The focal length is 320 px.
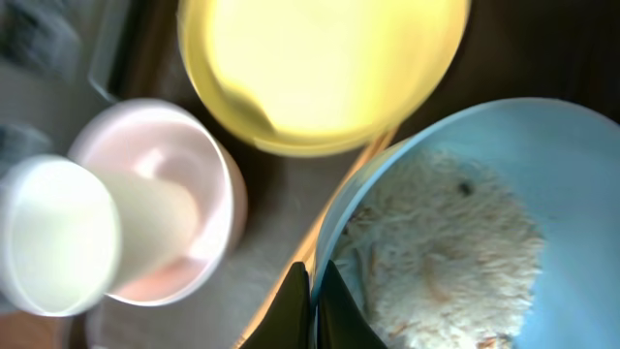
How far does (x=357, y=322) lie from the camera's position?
0.060m

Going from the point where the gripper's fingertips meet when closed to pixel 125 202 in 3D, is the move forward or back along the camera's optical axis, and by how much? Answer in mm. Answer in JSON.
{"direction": "forward", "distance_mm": 63}

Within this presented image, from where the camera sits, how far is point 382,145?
20.4cm

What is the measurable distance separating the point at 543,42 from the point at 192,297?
11.25 inches

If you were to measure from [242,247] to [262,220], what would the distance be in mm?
24

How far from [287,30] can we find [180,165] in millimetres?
127

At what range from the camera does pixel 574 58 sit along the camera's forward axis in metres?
0.181

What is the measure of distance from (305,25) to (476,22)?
0.364 feet

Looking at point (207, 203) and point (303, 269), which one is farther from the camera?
point (207, 203)

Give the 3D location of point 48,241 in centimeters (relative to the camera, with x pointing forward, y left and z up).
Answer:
(17.0, 14.1, -3.7)

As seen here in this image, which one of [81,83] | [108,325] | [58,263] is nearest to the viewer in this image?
[58,263]

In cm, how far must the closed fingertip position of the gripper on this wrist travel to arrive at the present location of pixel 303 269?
1.2

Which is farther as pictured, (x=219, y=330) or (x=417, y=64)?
(x=219, y=330)

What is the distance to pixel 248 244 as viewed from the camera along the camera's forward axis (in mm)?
222

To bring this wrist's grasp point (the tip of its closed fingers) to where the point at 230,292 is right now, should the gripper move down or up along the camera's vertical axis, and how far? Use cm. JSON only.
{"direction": "down", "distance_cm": 5.0}

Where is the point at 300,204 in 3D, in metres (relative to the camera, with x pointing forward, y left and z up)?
(0.215, 0.004, -0.021)

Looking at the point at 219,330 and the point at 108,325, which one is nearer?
the point at 219,330

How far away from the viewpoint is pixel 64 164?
0.156 metres

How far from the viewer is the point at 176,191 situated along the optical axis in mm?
217

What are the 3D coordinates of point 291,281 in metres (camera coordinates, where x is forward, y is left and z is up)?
(0.079, 0.004, -0.027)

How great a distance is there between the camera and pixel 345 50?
214 millimetres

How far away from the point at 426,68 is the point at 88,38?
223mm

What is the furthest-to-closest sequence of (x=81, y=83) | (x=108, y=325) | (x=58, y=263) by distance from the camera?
(x=108, y=325) > (x=81, y=83) > (x=58, y=263)

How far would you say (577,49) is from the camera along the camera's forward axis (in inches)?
7.11

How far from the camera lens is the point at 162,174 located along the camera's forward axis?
0.240 meters

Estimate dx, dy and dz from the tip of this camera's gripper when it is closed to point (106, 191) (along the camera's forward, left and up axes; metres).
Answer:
(0.055, 0.096, 0.026)

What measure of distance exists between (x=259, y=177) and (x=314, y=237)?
57 mm
